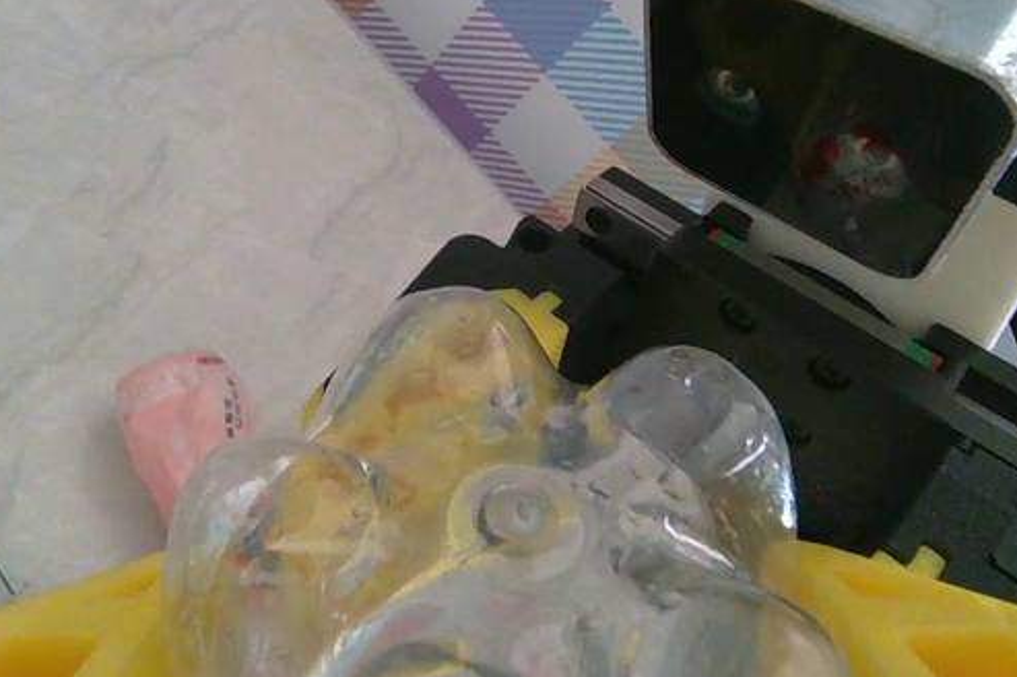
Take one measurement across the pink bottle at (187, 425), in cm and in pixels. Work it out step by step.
True size ≈ 6.3 cm
Opposite edges: (131, 457), (245, 394)
Apparent size = √((245 - 131)² + (457 - 394)²) = 130 px
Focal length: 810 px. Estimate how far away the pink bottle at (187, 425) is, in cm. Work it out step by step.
Distance = focal length × true size / apparent size = 810 × 6.3 / 130 = 39.3 cm
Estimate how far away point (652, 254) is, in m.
0.142
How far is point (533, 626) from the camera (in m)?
0.063
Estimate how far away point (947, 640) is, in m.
0.069
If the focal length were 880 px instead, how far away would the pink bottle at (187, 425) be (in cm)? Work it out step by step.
Distance = focal length × true size / apparent size = 880 × 6.3 / 130 = 42.6 cm
